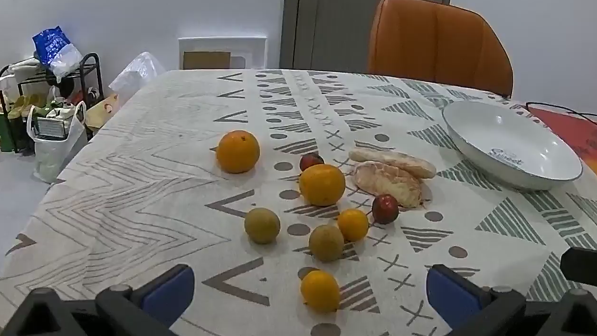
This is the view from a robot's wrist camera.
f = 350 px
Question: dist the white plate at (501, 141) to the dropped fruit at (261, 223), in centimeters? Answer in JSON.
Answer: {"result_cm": 37.8}

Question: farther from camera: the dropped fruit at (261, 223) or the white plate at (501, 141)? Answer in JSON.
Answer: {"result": "white plate"}

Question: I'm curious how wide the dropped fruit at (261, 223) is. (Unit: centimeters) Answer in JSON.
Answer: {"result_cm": 2.6}

